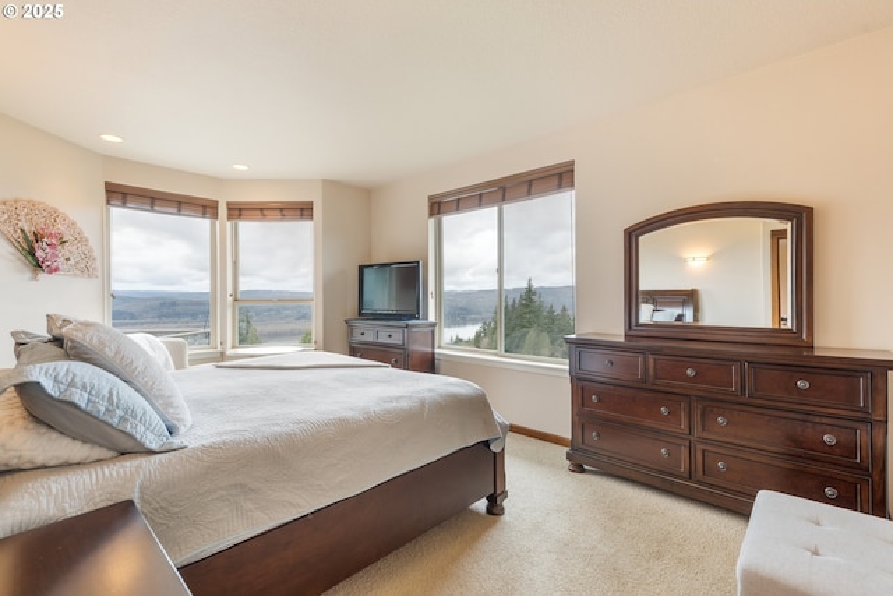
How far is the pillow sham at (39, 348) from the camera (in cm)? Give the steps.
Endpoints: (13, 352), (62, 345)
True size ≈ 15.8 cm
Size in pixels = √((62 - 13)² + (352 - 345)²) = 49 px
Focal length ≈ 400 px
Depth = focal length · true size / size in pixels = 400 · 15.8 / 49 = 129.0 cm
